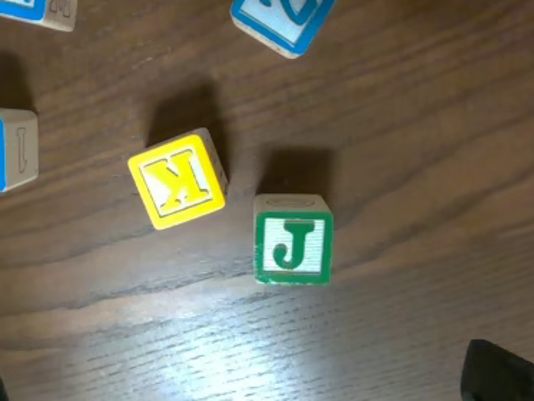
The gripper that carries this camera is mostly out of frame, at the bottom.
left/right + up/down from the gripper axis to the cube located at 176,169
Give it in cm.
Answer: 1.6 centimetres left, 1.6 centimetres up
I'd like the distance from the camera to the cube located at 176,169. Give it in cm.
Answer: 17.6 centimetres
